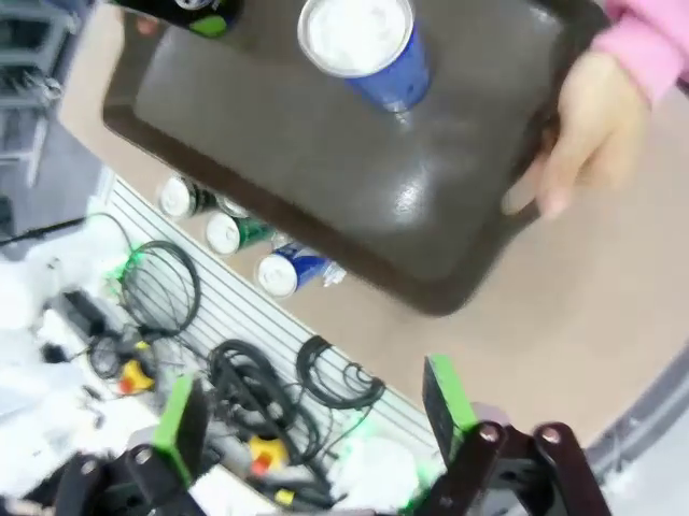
distance camera to point (183, 349) - 88 cm
distance from point (607, 358) to point (62, 162) - 263 cm
distant one of point (62, 162), point (501, 397) - Point (62, 162)
point (607, 358) distance from lens - 46 cm
viewer distance to point (165, 227) - 80 cm
sensor-to-point (127, 229) distance - 83 cm
